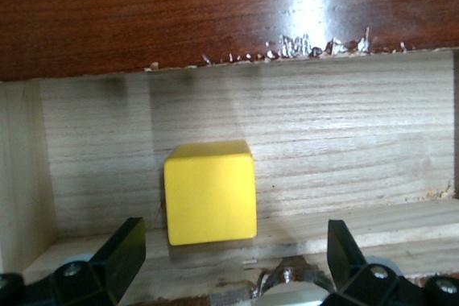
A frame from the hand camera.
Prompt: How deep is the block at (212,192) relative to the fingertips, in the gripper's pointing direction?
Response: 0.8 cm

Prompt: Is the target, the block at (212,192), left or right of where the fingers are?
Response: left

